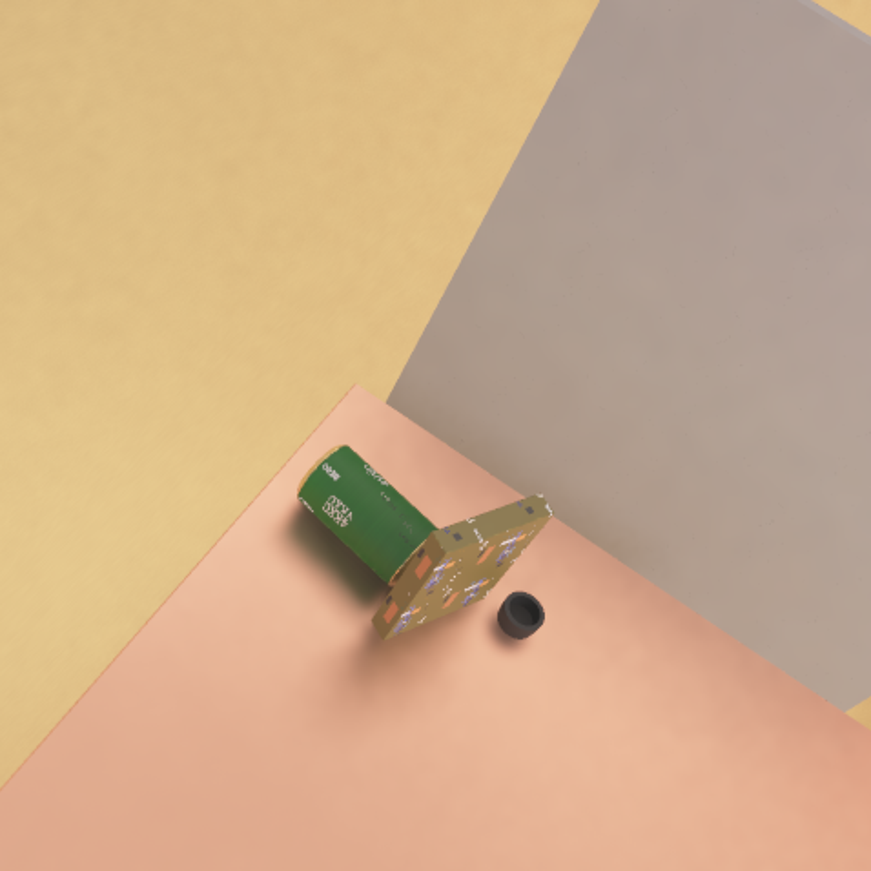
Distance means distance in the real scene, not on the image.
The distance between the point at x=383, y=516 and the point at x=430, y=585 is 8.8 cm.
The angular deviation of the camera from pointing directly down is 44 degrees.
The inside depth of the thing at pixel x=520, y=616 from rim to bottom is 1.5 cm.
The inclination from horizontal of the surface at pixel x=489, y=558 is 90 degrees.
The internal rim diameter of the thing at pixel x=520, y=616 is 3.1 cm.
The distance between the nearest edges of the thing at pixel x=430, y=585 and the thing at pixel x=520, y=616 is 1.5 cm.
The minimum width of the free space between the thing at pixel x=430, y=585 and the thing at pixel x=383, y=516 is 1.4 cm.
